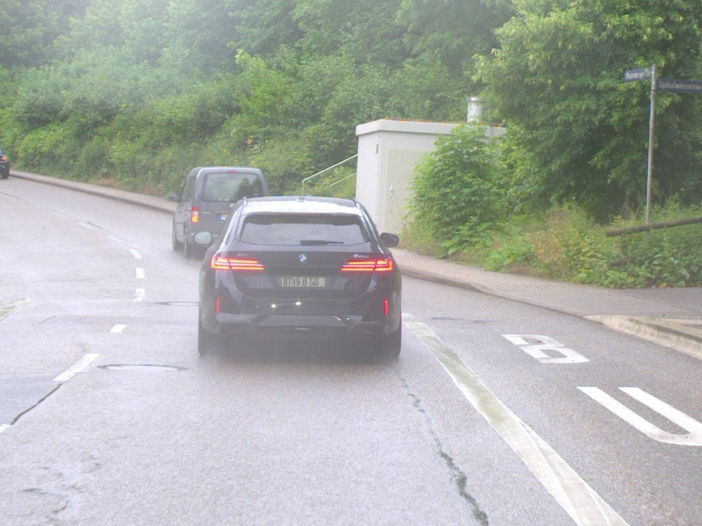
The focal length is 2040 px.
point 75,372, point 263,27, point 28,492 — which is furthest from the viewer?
point 263,27

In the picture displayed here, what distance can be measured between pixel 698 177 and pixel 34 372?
70.8ft

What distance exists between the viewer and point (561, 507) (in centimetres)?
1036

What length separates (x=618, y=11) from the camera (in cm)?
3610

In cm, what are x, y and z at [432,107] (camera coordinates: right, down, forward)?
(223, -422, 5580)

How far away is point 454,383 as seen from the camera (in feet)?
56.8

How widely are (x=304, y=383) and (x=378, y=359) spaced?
105cm

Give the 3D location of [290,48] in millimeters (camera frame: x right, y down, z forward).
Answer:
(-2228, -7800, 74516)

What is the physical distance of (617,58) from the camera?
36.2 m

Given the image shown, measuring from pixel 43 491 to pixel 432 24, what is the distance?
48433 mm

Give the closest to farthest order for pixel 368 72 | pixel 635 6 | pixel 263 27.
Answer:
pixel 635 6
pixel 368 72
pixel 263 27

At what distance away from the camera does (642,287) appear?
3219 cm

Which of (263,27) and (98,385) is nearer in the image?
(98,385)

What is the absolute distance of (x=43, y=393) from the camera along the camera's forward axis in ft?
52.3

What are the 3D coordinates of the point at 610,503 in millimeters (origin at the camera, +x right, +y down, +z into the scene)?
(1359, 1248, 10679)

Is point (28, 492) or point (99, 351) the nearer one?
point (28, 492)

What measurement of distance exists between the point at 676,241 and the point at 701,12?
554 centimetres

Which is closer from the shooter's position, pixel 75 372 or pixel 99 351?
pixel 75 372

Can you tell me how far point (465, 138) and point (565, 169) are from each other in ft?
37.1

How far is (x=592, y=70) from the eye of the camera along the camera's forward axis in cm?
3599

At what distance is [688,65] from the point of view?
36288 millimetres

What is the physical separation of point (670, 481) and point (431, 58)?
47.9m

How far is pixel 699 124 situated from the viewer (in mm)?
37272
